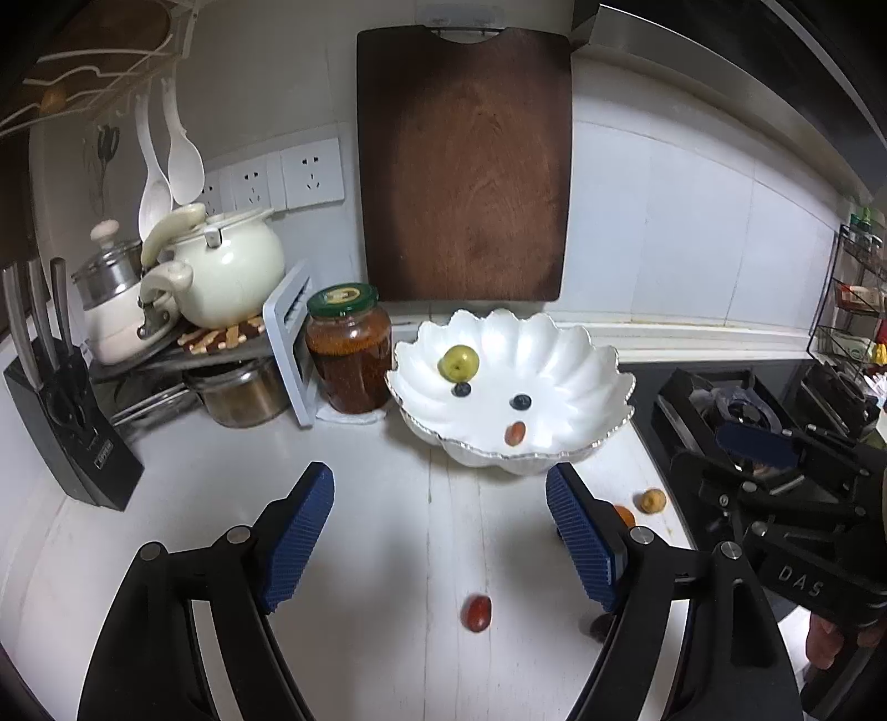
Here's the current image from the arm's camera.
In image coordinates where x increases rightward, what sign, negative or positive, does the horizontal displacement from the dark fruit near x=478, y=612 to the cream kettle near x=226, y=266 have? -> Negative.
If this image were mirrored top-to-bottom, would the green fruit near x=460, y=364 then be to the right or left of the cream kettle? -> Right.
